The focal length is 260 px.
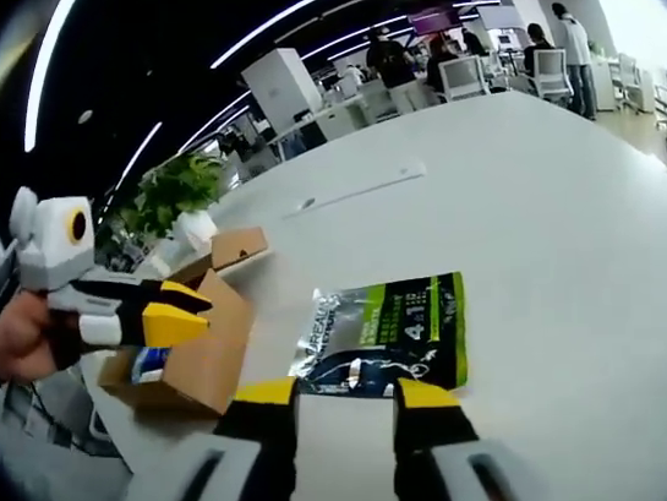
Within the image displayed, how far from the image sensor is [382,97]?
2651mm

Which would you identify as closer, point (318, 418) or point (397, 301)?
point (318, 418)

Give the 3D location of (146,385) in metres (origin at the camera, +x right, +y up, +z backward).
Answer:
(-0.196, -0.136, -0.187)

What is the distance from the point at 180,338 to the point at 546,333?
0.27m

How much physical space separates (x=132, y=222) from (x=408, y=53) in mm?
2836

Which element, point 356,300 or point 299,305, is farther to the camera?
point 299,305

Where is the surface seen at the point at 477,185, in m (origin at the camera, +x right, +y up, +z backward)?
(0.202, 0.093, -0.314)

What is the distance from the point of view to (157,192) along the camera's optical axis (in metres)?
0.61

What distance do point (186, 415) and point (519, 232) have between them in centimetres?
44.5

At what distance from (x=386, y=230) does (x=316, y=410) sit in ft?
0.78

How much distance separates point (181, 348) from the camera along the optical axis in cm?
20.3

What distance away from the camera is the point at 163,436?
0.22 metres

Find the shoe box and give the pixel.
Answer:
(193,343)

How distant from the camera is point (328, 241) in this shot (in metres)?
0.39

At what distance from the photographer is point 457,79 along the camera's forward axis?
1.88 m

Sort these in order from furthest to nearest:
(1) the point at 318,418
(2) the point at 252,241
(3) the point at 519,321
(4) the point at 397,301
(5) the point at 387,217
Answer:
1. (2) the point at 252,241
2. (5) the point at 387,217
3. (4) the point at 397,301
4. (1) the point at 318,418
5. (3) the point at 519,321

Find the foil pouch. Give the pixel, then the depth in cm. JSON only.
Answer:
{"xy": [398, 331], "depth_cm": 20.8}

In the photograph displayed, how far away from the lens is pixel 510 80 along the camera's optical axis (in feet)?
7.38

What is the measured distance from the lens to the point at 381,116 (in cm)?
280.3
